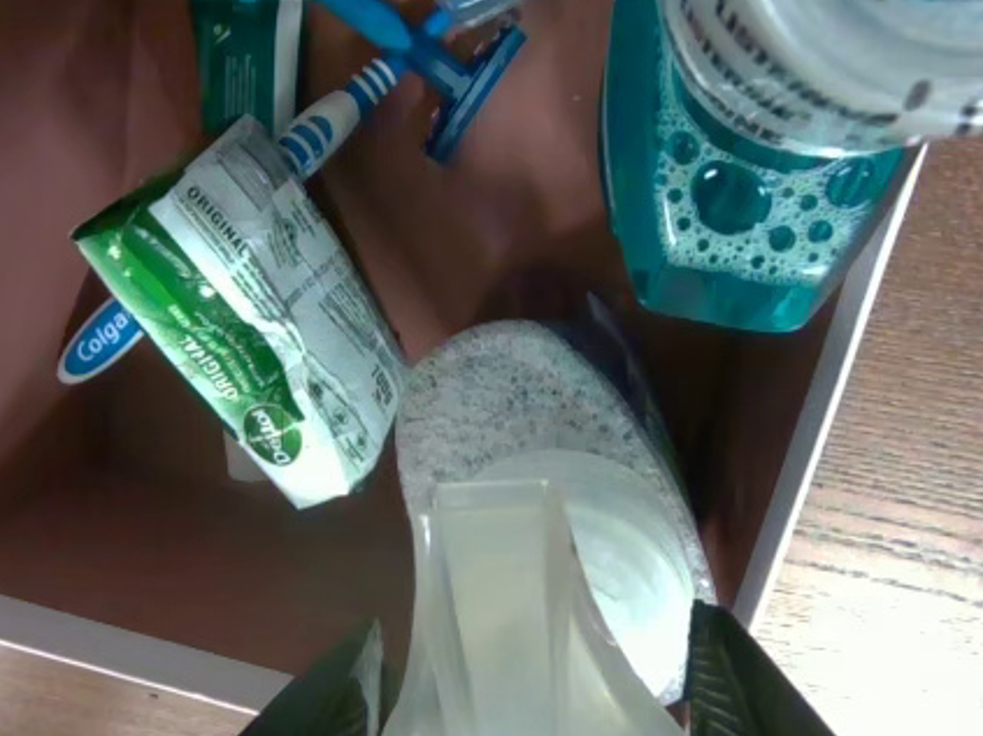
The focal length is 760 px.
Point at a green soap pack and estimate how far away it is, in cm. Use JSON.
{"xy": [214, 251], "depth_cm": 16.1}
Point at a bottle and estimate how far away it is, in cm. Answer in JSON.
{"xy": [828, 66], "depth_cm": 4.5}
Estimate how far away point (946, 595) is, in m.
0.24
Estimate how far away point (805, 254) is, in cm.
8.6
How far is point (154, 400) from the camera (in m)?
0.24
